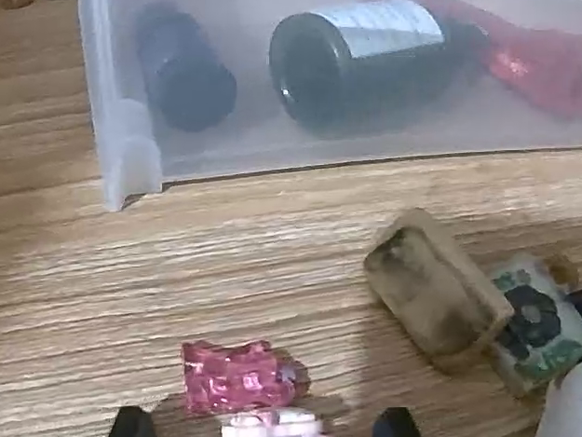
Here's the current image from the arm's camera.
To drag a cursor across this photo from the brown block at x=435, y=297 to the pink sequin bow, which way would you move the mouse, left or right?
Left
If a scanner bar swept this photo starting at its right side, which would it pass over later, the brown block at x=435, y=297 or the pink sequin bow?
The pink sequin bow
